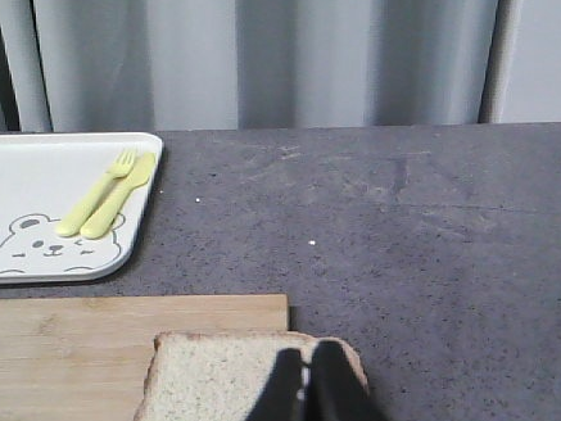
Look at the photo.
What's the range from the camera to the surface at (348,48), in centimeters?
75.3 cm

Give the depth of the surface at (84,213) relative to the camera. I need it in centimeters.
59.7 cm

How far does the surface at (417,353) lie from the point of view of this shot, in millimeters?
449 mm

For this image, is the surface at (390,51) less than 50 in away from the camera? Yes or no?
yes

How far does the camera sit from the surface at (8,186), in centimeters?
65.7 cm

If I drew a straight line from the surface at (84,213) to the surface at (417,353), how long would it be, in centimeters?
33.3 cm

